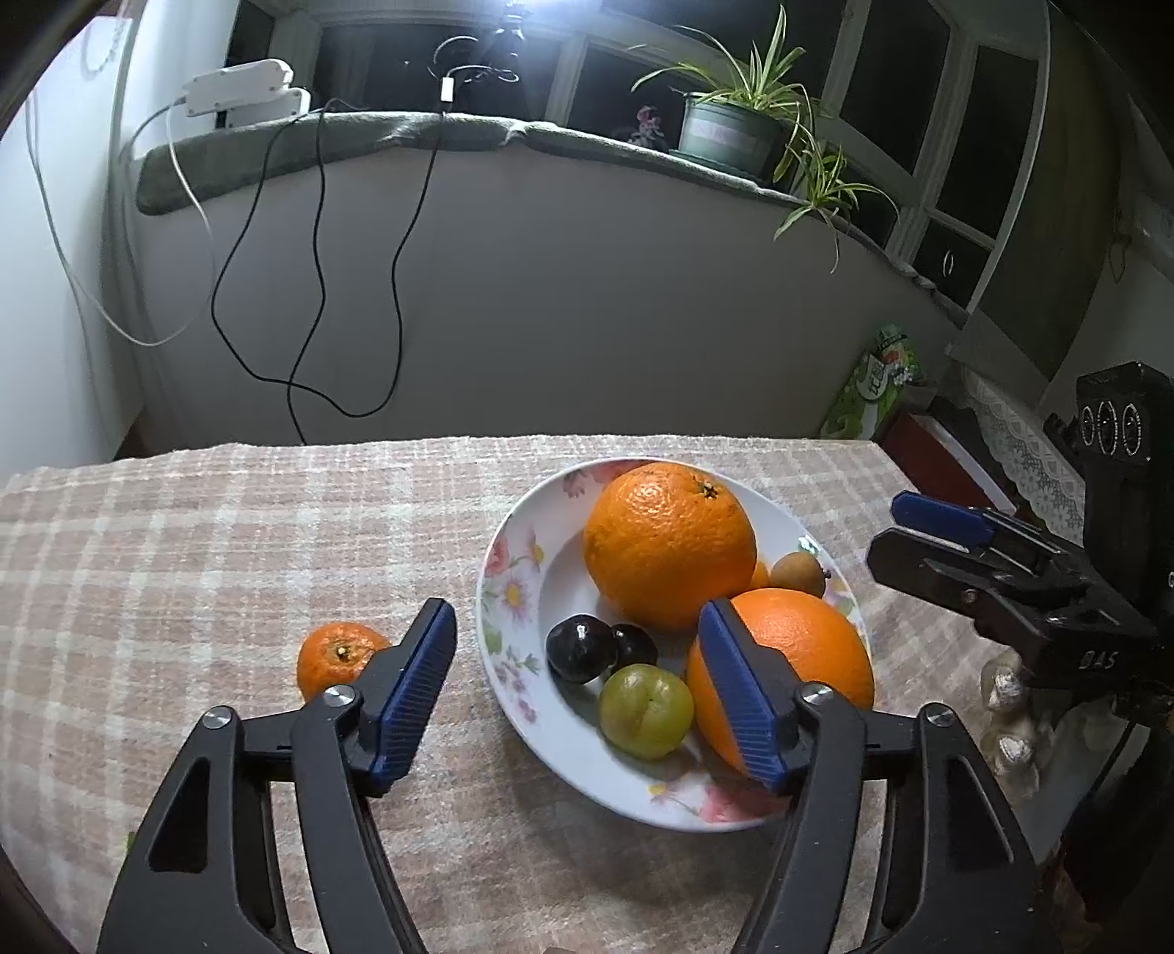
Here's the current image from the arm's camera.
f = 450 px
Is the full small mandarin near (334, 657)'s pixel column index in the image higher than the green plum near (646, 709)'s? no
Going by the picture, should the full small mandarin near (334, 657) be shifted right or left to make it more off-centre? left
